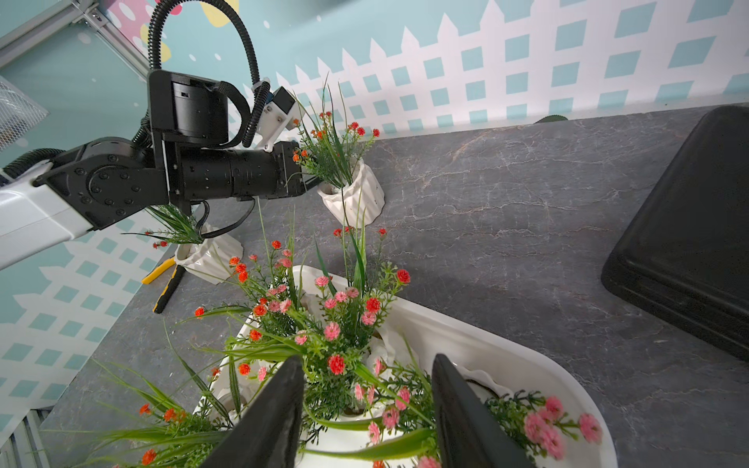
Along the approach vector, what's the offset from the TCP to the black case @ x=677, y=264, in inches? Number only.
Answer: 4.0
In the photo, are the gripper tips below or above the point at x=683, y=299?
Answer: Below.
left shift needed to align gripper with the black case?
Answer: No.
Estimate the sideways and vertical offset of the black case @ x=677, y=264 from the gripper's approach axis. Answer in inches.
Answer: right 9.0, down 0.9
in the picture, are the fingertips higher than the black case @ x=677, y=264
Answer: No.
